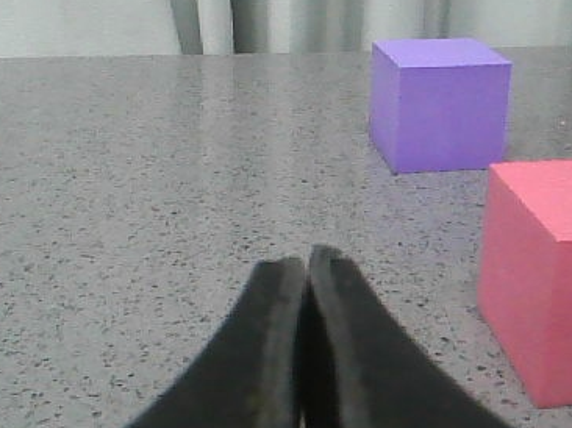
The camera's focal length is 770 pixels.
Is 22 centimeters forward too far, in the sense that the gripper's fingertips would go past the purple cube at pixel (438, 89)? No.
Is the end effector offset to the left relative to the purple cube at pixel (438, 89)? Yes.
